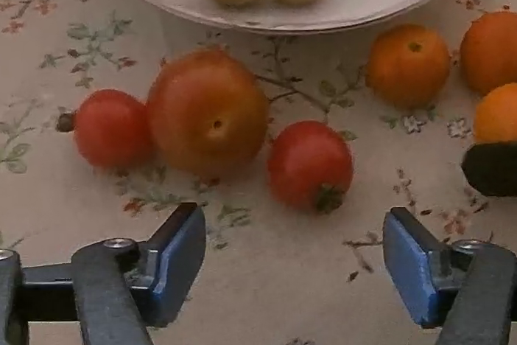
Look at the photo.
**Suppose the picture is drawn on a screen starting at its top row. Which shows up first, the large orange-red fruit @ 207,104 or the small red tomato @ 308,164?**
The large orange-red fruit

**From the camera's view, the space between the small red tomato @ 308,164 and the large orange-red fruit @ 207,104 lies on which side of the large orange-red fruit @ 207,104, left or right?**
Right

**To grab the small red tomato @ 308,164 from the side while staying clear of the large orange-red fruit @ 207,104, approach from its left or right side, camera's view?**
Right

